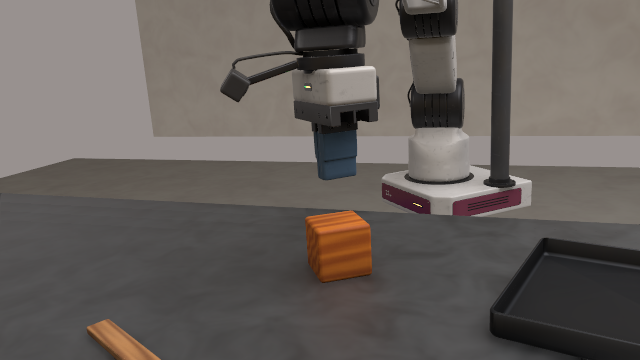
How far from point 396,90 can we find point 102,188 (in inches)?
139.83

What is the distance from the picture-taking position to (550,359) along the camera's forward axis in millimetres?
413

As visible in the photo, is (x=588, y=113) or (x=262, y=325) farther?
(x=588, y=113)

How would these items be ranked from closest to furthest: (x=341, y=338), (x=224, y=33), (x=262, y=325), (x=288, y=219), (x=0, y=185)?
(x=341, y=338)
(x=262, y=325)
(x=288, y=219)
(x=0, y=185)
(x=224, y=33)

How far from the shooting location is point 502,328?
0.441m

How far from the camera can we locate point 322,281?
0.570 meters

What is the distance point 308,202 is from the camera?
156.59 inches

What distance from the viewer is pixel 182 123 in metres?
7.680

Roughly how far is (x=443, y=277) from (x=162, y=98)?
7634 mm

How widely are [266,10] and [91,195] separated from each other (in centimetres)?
345.1

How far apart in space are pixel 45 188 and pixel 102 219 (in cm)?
468.6

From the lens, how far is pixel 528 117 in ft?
19.798

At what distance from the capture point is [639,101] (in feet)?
18.420

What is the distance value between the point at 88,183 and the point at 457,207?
445.7 cm

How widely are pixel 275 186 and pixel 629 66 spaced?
13.063 feet

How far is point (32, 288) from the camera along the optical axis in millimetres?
608

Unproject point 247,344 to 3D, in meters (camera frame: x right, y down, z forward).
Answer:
(-0.063, 0.143, 0.462)

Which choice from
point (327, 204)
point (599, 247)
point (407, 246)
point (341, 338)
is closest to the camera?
point (341, 338)

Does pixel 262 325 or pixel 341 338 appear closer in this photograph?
pixel 341 338

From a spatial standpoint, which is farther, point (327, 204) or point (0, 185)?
point (0, 185)

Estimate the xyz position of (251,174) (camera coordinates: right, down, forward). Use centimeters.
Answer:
(-64.9, -5.2, 502.2)

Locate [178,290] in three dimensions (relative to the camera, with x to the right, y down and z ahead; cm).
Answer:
(-15.4, 12.1, 57.8)

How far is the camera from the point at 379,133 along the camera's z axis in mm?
6690
